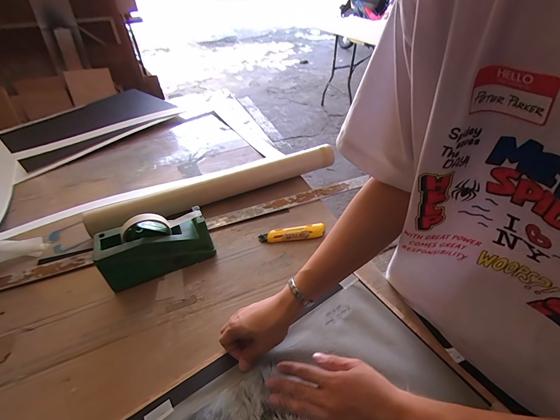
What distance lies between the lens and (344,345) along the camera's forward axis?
45.0 centimetres

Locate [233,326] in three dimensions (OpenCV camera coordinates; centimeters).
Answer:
(-6.8, 17.0, 41.9)

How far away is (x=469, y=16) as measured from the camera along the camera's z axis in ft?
0.691

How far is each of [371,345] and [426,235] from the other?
0.203 m

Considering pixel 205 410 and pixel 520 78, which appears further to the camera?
pixel 205 410

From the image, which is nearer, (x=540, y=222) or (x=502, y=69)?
(x=502, y=69)

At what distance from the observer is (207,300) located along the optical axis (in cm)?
52.7

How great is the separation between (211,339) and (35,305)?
344mm

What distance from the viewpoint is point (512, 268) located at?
0.333m

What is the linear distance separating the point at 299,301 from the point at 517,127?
305 millimetres

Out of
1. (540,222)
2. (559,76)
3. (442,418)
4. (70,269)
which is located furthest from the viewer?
(70,269)

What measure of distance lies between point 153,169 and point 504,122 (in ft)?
2.766

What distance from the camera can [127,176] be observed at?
0.829m

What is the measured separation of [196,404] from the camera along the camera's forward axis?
1.310 ft

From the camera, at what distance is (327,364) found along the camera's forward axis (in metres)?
0.401

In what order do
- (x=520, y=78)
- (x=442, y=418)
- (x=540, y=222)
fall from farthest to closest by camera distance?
(x=442, y=418) → (x=540, y=222) → (x=520, y=78)

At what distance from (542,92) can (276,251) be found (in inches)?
18.89

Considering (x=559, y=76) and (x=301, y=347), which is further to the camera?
(x=301, y=347)

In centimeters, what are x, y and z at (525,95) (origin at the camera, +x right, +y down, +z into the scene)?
(18.9, -8.8, 21.8)

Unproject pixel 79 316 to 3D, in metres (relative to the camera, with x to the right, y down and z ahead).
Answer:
(-0.358, 0.190, 0.507)

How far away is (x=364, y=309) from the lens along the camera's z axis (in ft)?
1.626

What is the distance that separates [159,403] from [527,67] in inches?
21.65

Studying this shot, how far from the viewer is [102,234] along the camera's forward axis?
0.524 meters
